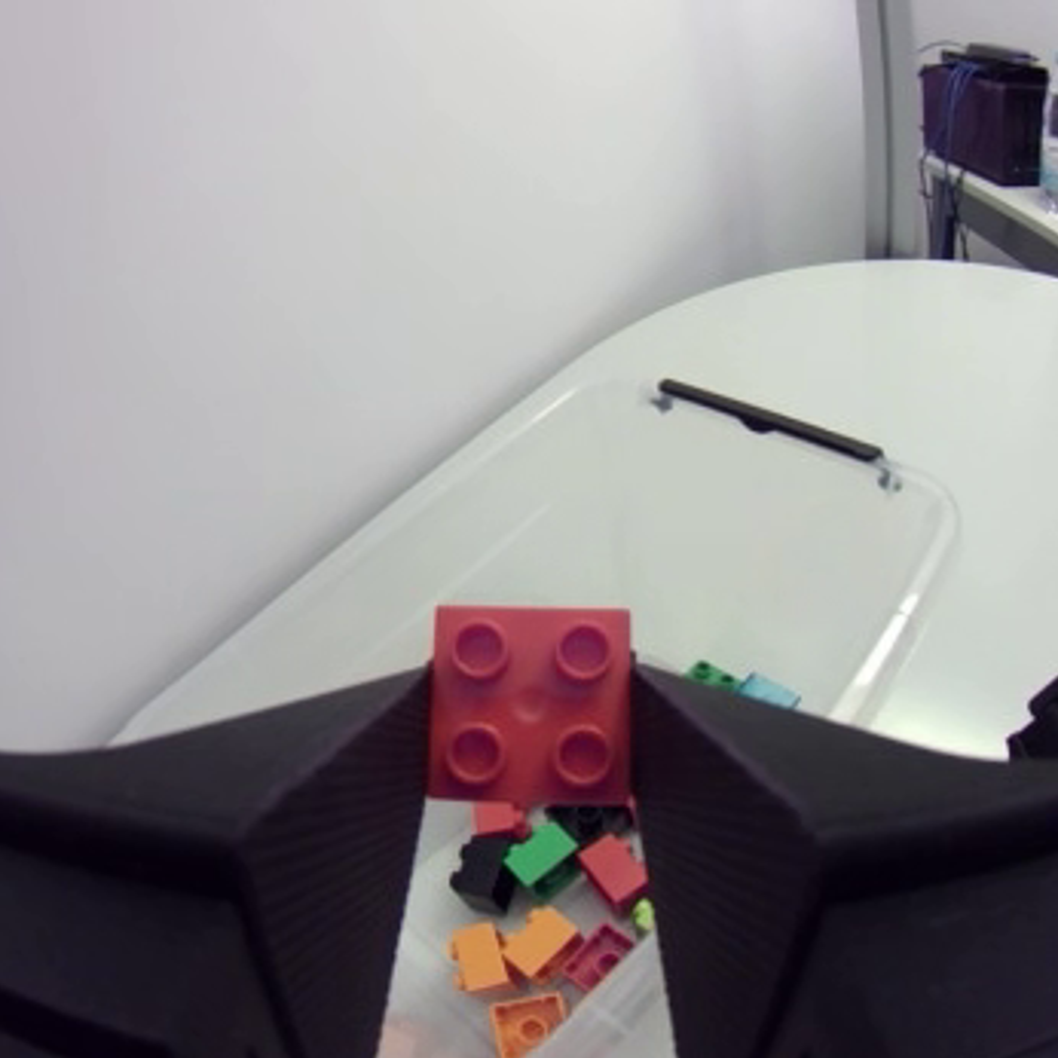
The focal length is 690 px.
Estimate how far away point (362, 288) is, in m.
0.512
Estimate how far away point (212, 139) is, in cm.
38.3
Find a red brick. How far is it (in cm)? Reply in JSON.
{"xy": [533, 704], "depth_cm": 10.0}
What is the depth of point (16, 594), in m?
0.368
